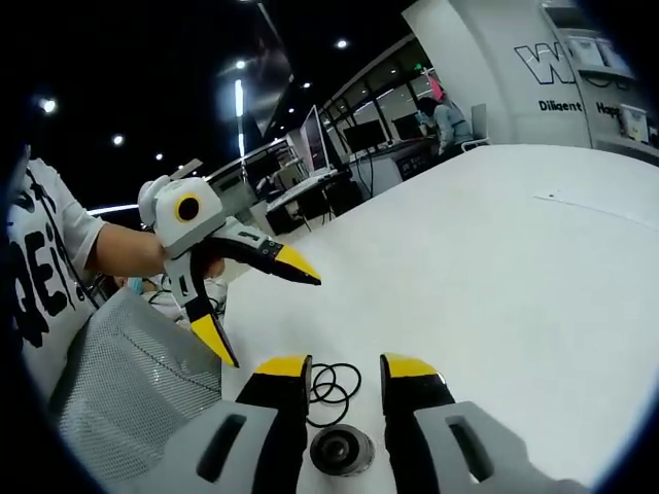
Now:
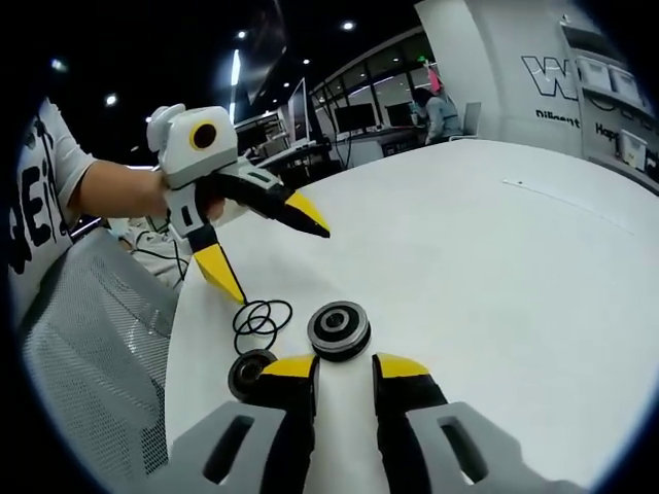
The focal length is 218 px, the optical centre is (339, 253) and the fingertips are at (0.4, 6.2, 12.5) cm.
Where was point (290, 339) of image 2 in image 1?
[365, 406]
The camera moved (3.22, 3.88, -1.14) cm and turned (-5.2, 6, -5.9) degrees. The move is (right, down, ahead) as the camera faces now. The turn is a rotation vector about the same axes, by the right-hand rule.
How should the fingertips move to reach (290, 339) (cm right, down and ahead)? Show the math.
In image 1: (365, 406)
Lens distortion: too large to triangulate
Estimated depth ≈ 15.9 cm
Right of the camera ≈ -3.8 cm
Down from the camera ≈ 6.8 cm
Offset = (right, down, depth) − fingertips = (-3.8, 6.8, 15.9) − (0.4, 6.2, 12.5) = (-4.2, 0.6, 3.4) cm
Between the fingers? no
